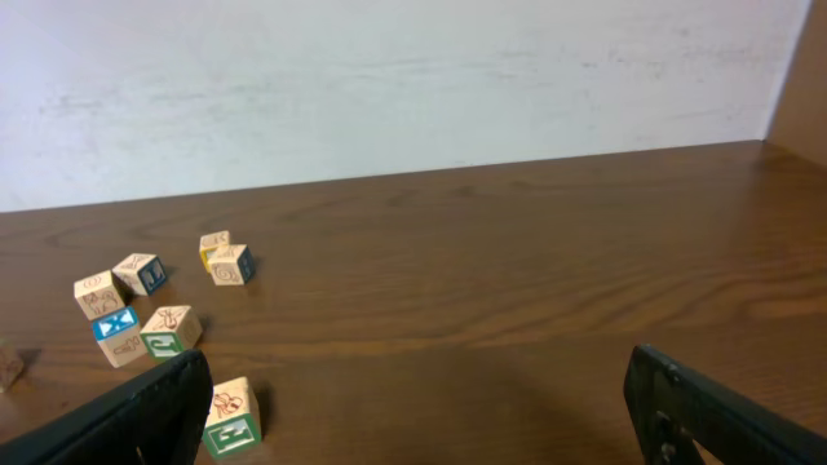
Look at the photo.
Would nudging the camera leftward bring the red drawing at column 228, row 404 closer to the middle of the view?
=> yes
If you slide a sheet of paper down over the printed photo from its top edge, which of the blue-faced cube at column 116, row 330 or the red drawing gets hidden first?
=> the blue-faced cube
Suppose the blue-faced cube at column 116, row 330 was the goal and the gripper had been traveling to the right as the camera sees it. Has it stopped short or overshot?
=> overshot
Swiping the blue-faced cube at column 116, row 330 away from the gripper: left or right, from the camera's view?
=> left
